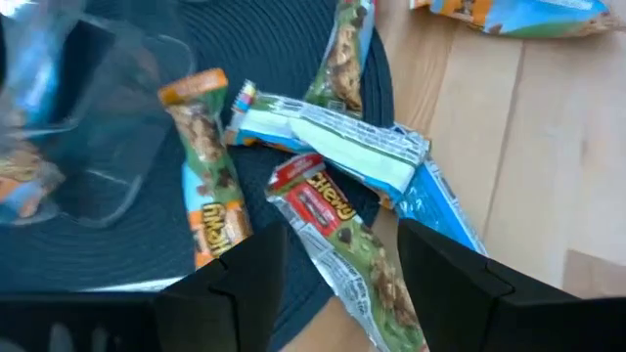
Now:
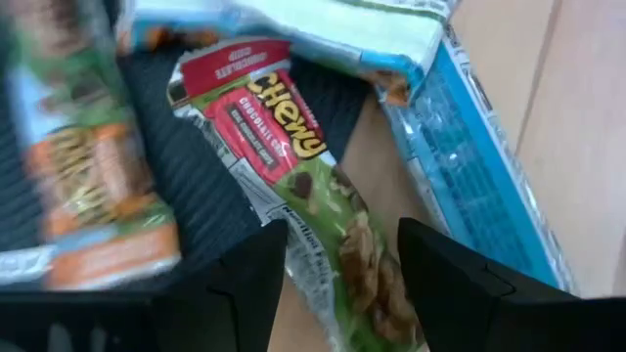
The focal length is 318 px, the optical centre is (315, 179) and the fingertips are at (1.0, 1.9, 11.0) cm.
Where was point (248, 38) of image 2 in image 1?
[304, 154]
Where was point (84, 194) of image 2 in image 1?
[218, 242]
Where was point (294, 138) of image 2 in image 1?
[337, 208]
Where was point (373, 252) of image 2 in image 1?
[390, 272]
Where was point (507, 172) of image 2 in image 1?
[466, 235]
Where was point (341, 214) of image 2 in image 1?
[369, 251]
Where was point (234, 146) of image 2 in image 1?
[303, 215]
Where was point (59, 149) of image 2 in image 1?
[206, 215]
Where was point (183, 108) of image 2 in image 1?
[272, 196]
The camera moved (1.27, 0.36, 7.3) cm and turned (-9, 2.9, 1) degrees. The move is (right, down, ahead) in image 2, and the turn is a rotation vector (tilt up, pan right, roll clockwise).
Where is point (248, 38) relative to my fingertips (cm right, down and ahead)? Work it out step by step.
In image 1: (304, 154)
Lens distortion: small
With the camera's turn undone = (304, 154) rotated by (9, -2.9, -1) degrees = (286, 103)
Disparity in y = 103 − 38 = 65 px
Pixels from centre = 103 − 179 = -76 px
Depth = (focal length × move down − pixels from centre × move ahead) ÷ disparity = (318 × 0.36 − (-76) × 7.3) ÷ 65 = (114.48 − (-554.8)) ÷ 65 = 669.28 ÷ 65 = 10.3 cm
Right of the camera = (x − centre x) × depth ÷ focal length = (248 − 315) × 10.3 ÷ 318 = -2.2 cm
Down from the camera = (y − centre y) × depth ÷ focal length = (38 − 179) × 10.3 ÷ 318 = -4.6 cm
From the fingertips = (right, down, depth) − fingertips = (-2.2, -4.6, 10.3) − (1.0, 1.9, 11.0) = (-3.2, -6.5, -0.7) cm
If I closed now, would that point be between the fingertips? no
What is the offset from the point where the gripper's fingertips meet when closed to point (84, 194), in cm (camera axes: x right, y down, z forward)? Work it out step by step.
In image 1: (218, 242)
Lens distortion: small
With the camera's turn undone = (218, 242) rotated by (9, -2.9, -1) degrees = (203, 194)
Disparity in x = 203 − 84 = 119 px
Pixels from centre = 203 − 315 = -112 px
Depth = (focal length × move right − pixels from centre × move ahead) ÷ disparity = (318 × 1.27 − (-112) × 7.3) ÷ 119 = (403.86 − (-817.6)) ÷ 119 = 1221.46 ÷ 119 = 10.3 cm
Right of the camera = (x − centre x) × depth ÷ focal length = (84 − 315) × 10.3 ÷ 318 = -7.5 cm
Down from the camera = (y − centre y) × depth ÷ focal length = (194 − 179) × 10.3 ÷ 318 = 0.5 cm
From the fingertips = (right, down, depth) − fingertips = (-7.5, 0.5, 10.3) − (1.0, 1.9, 11.0) = (-8.5, -1.4, -0.7) cm
If I closed now, would that point be between the fingertips? no
